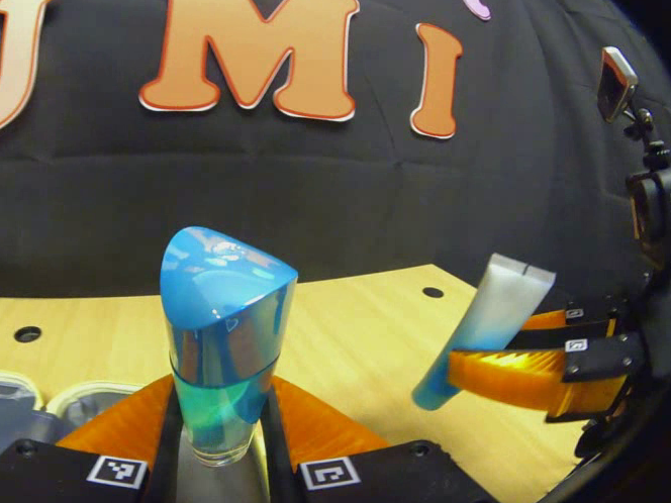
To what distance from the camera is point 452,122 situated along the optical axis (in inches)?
27.45

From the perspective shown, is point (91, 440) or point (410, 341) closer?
point (91, 440)

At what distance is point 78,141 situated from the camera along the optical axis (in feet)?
1.17

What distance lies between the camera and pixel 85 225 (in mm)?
432

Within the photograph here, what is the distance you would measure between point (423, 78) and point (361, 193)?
32.6cm

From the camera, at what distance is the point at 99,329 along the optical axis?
1.458 feet

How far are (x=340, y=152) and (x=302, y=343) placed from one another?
40.3cm

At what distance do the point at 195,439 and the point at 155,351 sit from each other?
15.78 inches

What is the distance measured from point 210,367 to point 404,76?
0.68 meters

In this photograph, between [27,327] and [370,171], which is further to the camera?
[370,171]

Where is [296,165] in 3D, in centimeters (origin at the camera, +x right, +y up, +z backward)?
(-6.6, 17.9, -57.3)

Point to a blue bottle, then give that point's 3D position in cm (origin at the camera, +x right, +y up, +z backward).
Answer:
(225, 330), at (-2.5, -2.2, -7.3)

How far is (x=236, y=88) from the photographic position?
440 millimetres

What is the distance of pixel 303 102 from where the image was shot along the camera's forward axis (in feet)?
1.68

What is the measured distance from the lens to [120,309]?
0.52 metres

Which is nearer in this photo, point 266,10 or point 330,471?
point 330,471

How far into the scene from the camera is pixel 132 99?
1.212 ft

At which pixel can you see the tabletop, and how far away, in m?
(367, 340), 0.558 m

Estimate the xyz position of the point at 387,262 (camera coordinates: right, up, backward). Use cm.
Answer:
(13.6, -3.1, -83.0)
